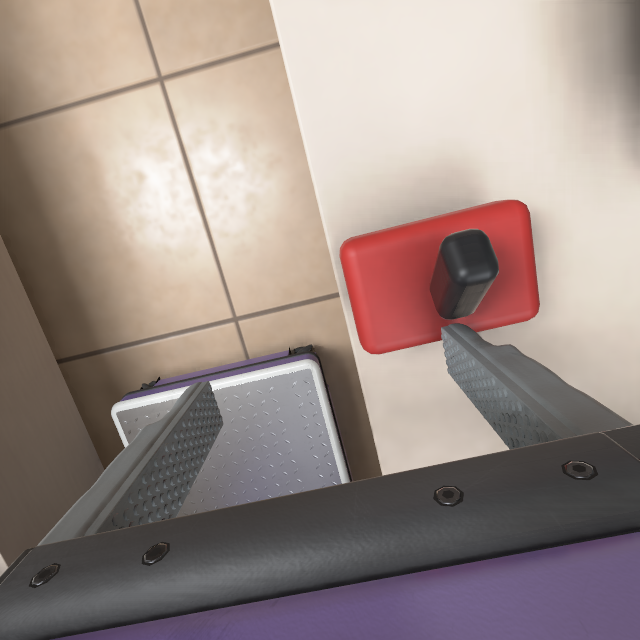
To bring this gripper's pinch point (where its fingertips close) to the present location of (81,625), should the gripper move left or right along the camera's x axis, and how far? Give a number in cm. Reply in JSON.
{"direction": "left", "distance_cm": 3.9}

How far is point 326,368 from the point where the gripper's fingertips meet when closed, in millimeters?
908

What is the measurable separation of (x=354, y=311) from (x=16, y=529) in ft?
2.889

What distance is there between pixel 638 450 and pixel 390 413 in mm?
179

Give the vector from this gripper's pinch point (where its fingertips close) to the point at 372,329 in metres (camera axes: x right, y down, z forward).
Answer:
(0.022, -0.023, 0.004)

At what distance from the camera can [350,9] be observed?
193 millimetres

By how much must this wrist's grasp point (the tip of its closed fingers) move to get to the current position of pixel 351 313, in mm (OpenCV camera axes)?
(15, -31, 49)

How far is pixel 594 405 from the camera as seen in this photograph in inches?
3.65

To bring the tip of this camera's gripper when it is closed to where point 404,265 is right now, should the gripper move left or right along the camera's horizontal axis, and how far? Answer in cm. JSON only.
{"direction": "right", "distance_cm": 3.5}

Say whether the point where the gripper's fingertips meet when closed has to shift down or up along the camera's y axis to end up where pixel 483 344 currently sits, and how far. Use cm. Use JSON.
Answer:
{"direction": "up", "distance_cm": 1.8}

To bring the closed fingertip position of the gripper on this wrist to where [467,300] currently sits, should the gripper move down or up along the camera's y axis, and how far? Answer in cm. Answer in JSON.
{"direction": "up", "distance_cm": 3.5}

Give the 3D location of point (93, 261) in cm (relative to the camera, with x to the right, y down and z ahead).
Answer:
(-59.8, -15.4, 102.0)

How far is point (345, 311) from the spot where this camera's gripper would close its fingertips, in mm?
59

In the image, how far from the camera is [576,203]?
21.4 centimetres

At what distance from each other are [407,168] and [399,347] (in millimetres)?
99

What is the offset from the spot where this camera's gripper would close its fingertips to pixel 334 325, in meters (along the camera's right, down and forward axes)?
(0.036, -0.012, 0.870)

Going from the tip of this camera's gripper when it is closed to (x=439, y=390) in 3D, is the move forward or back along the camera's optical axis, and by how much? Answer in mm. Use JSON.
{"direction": "forward", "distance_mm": 60}

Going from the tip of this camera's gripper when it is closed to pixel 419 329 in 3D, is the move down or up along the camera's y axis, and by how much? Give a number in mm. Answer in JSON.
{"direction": "up", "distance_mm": 23}

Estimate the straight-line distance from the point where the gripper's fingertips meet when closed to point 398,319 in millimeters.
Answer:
44

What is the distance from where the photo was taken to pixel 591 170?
0.210 meters
